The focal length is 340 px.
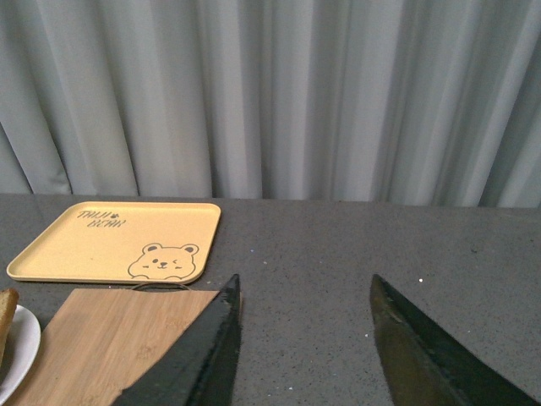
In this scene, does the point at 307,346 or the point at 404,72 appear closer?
the point at 307,346

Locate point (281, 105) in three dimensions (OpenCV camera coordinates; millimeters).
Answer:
(21, -199, 658)

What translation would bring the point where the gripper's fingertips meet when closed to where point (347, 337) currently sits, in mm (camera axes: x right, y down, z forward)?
(88, 140, 318)

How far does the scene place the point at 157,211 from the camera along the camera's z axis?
0.69 meters

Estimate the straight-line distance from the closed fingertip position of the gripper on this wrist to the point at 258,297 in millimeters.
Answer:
393

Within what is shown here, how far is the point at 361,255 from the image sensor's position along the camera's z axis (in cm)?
56.1

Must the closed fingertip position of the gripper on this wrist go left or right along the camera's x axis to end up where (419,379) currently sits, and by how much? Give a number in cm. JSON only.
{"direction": "right", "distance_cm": 2.4}

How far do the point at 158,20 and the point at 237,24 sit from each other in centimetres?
12.8

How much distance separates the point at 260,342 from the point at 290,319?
53mm

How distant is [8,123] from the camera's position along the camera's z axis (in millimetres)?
648

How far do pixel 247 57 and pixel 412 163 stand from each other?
1.294 feet

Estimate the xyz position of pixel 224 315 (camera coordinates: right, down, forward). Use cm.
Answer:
(-1.1, 2.6, 8.0)

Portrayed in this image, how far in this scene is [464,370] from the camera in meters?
0.06

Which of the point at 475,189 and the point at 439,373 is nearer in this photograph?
the point at 439,373

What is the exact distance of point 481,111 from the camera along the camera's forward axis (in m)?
0.63

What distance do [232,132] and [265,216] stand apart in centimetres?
18.0

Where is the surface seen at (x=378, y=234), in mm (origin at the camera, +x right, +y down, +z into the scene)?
(196, 50, 615)

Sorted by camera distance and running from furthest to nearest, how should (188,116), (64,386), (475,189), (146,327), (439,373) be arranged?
(475,189), (188,116), (146,327), (64,386), (439,373)

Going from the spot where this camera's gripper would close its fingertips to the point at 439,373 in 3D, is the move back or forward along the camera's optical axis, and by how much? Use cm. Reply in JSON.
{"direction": "back", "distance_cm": 3.5}

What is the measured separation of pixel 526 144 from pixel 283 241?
19.84 inches

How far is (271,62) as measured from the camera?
2.055ft

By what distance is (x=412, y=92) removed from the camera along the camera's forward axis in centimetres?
64.2

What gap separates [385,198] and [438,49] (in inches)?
12.24

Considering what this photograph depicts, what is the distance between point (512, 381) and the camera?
36.9 cm

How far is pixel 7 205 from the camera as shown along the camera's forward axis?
715 millimetres

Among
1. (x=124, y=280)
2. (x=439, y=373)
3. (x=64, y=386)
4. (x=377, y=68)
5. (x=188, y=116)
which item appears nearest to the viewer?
(x=439, y=373)

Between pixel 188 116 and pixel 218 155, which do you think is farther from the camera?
pixel 218 155
